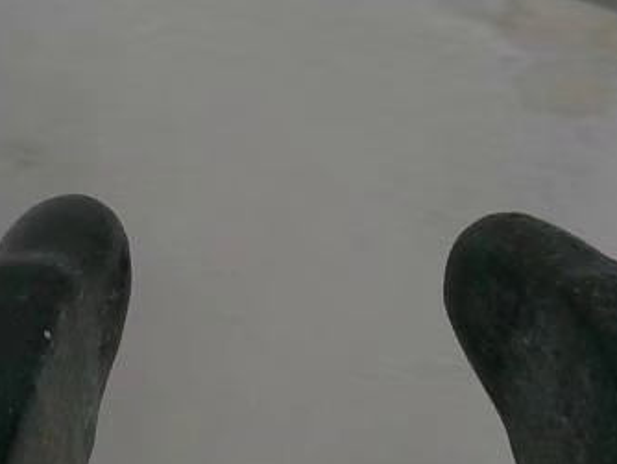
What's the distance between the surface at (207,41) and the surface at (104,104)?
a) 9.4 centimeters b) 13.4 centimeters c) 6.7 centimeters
c)
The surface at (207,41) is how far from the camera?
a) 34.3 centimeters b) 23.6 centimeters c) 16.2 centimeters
a)
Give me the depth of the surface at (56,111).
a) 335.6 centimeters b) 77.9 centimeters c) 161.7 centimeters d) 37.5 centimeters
d)
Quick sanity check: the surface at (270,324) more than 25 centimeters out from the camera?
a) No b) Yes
b)
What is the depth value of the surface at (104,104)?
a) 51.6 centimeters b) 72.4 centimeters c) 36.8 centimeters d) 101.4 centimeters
c)
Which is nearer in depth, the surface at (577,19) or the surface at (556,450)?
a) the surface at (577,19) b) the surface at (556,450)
b)
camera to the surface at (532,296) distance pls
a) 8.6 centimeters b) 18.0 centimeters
a)
